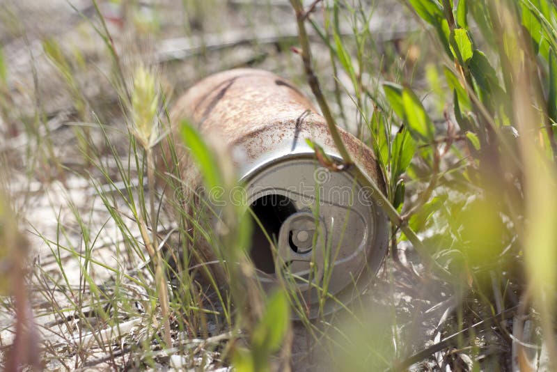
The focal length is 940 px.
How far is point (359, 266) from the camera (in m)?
0.343
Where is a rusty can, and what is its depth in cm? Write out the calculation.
Position in the image: (292, 184)
Edges: (221, 73), (361, 288)
Size in pixels = sqrt((361 - 221)^2 + (288 - 73)^2) = 257 px
True size ≈ 9.2 cm
Distance = focal length * true size / size in pixels = 940 * 9.2 / 257 = 33.6 cm
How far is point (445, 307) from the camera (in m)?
0.348
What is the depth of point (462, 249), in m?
0.348
